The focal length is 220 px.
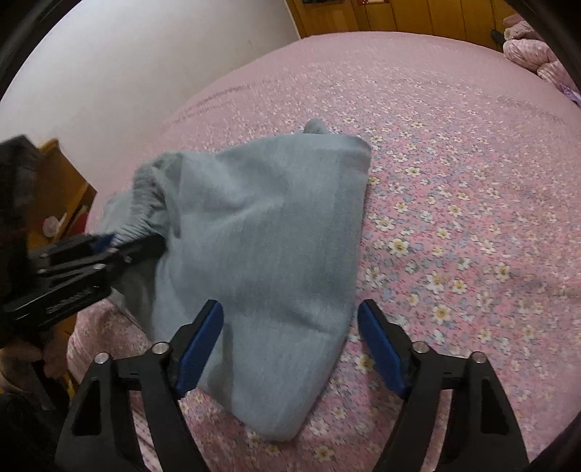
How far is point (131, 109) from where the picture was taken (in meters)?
1.019

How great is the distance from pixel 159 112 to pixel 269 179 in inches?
68.58

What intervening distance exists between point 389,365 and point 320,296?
0.155ft

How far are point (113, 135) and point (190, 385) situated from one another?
1.616 metres

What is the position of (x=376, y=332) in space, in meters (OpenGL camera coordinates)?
(0.037, -0.038, -0.084)

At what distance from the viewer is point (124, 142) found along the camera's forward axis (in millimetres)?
1085

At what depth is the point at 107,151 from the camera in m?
0.989

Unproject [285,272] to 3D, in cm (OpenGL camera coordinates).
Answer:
(-0.2, -1.4, -10.8)

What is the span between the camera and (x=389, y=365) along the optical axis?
69mm

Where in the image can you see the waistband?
(145, 203)

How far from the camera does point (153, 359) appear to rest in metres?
0.062

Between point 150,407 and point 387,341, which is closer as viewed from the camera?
point 150,407

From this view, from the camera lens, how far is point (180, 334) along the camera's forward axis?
78mm

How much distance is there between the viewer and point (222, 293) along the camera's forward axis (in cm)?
12.0

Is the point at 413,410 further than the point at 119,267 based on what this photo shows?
No

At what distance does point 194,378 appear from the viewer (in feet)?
0.224

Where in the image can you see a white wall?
[145, 73]

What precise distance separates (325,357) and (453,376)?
0.191 feet
